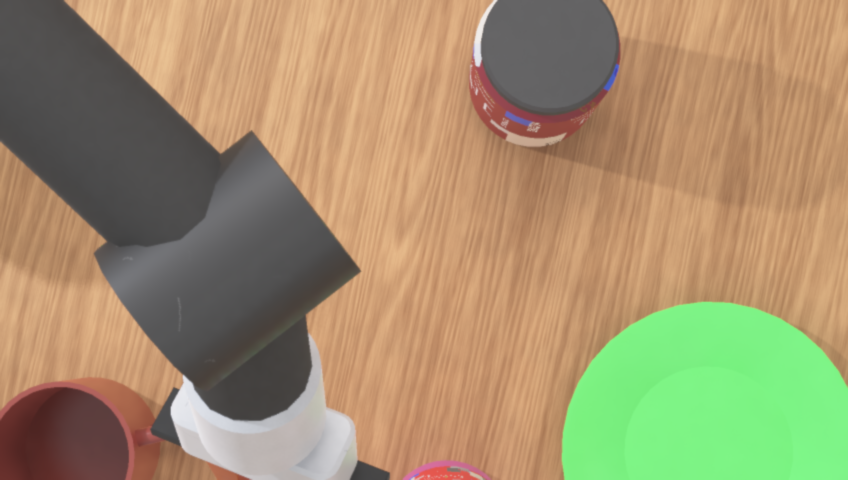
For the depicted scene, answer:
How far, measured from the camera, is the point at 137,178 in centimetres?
39.9

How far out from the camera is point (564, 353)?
90.6cm

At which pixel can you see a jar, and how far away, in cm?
[542,67], 78.8 cm

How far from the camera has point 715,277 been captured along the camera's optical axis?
0.909 m

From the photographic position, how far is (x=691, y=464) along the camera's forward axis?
89.8cm

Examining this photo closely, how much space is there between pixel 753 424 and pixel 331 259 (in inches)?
21.64

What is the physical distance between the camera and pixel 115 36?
36.18 inches

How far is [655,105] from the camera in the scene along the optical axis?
3.004 ft

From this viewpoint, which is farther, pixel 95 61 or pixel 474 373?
pixel 474 373

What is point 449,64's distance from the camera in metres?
0.917

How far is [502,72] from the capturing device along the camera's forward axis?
0.788 metres

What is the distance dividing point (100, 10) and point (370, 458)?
32.7 cm

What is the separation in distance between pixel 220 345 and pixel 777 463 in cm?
57.0

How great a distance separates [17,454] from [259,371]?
0.481 m

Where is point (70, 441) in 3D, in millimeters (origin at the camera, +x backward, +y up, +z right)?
(-899, -124, -217)

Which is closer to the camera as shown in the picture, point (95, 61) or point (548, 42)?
point (95, 61)

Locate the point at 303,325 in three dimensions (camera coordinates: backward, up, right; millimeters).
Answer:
(-456, -27, -38)

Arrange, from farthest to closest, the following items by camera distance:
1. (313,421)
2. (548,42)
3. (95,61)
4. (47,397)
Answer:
1. (47,397)
2. (548,42)
3. (313,421)
4. (95,61)
